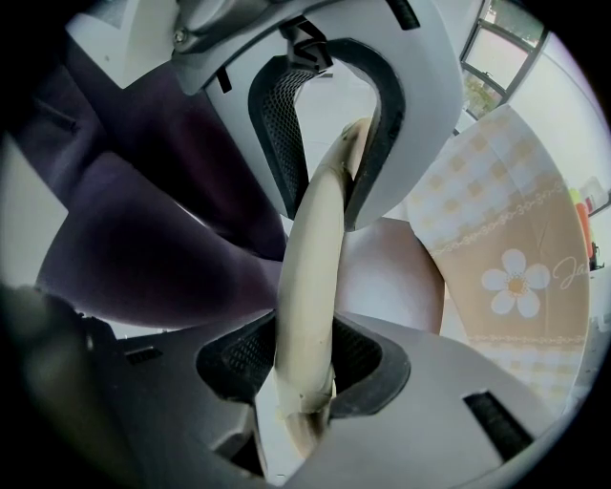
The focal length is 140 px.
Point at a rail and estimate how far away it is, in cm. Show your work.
Pixel: (311, 276)
Opposite edges: (280, 279), (336, 287)
Apparent span = √((336 - 280)² + (287 - 279)²) = 57 px
Physical span ≈ 3.2 cm
Distance from the camera = focal length × physical span / apparent span = 140 × 3.2 / 57 = 7.9 cm
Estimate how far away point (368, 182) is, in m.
0.064
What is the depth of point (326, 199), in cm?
8.3
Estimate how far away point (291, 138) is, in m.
0.077
